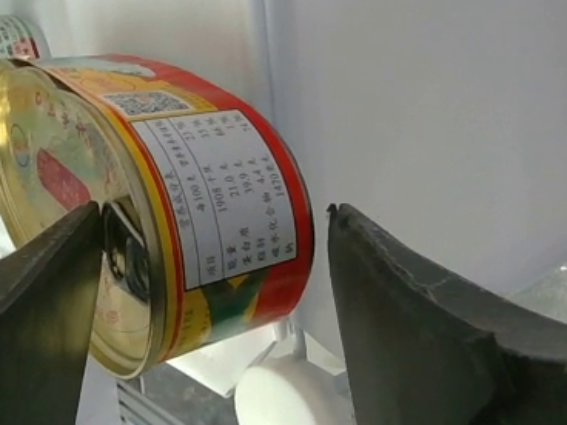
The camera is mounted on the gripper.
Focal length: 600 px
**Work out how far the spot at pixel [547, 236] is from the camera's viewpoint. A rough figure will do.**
Somewhere near 0.27 m.

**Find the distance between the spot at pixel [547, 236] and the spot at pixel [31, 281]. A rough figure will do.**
Roughly 0.24 m.

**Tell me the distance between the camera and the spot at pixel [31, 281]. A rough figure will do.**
Roughly 0.09 m from the viewpoint.

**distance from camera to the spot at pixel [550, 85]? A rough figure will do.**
Looks like 0.27 m.

